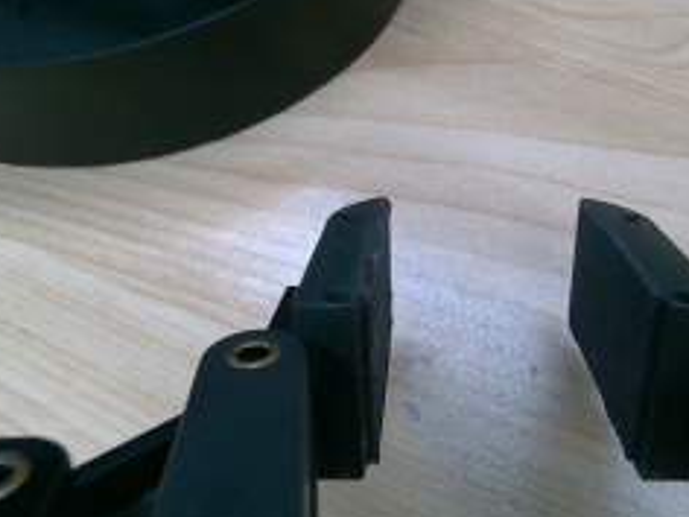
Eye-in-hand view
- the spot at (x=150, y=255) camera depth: 13 centimeters
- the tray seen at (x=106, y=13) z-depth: 17 centimeters
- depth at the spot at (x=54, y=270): 14 centimeters
